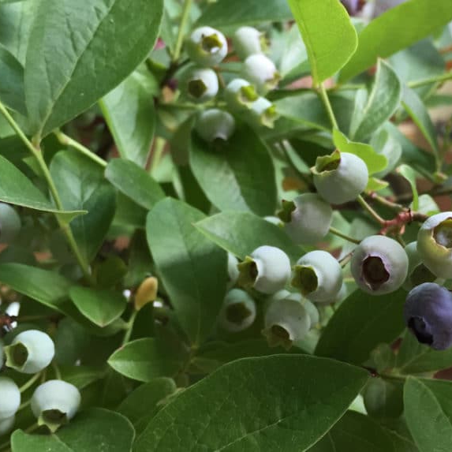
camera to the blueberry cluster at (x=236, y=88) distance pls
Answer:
24.9 centimetres
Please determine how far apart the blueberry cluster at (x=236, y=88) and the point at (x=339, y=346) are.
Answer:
7.2 centimetres
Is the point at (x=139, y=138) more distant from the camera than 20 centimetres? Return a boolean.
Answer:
true
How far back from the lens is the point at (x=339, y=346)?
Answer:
22.9 centimetres
